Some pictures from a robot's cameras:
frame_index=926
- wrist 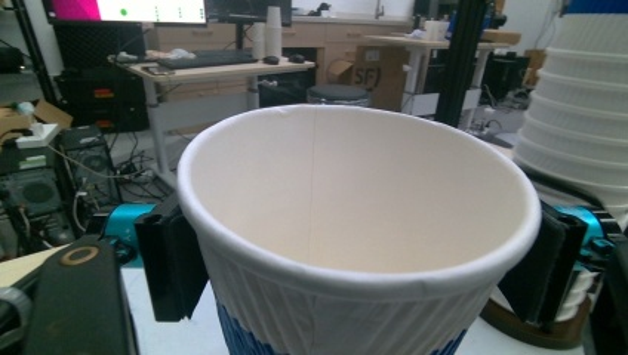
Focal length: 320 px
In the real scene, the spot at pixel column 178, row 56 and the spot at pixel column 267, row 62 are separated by 0.40 metres, point to point.
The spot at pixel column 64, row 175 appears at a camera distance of 1.24 metres.
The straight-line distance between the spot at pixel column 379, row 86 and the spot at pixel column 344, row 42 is 0.54 metres.
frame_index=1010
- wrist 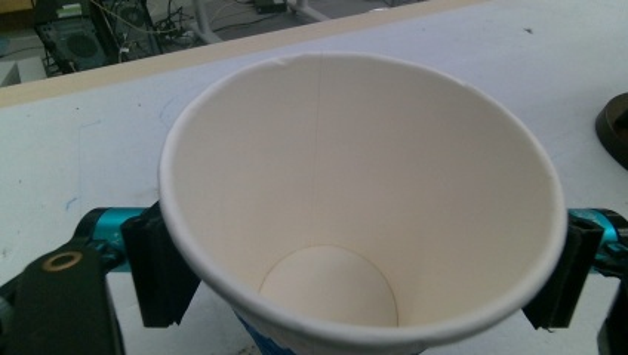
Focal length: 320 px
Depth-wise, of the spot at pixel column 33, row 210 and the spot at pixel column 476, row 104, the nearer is the spot at pixel column 476, row 104.
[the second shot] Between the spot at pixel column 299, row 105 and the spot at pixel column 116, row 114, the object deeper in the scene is the spot at pixel column 116, row 114.
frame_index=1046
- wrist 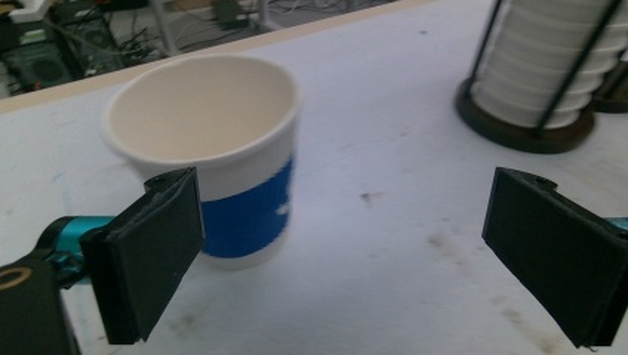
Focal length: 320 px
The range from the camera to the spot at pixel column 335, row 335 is 0.15 metres.
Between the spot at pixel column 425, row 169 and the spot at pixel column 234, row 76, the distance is 0.15 metres.
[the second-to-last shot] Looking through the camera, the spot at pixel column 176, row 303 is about 0.08 metres away.
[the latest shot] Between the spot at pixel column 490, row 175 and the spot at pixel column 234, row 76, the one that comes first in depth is the spot at pixel column 234, row 76.
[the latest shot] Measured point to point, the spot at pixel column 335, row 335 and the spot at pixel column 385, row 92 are 0.22 metres apart.
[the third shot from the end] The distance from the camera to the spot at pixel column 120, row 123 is 2.42 metres.
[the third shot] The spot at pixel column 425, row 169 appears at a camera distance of 0.23 metres.
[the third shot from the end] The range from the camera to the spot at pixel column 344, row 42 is 2.80 metres.
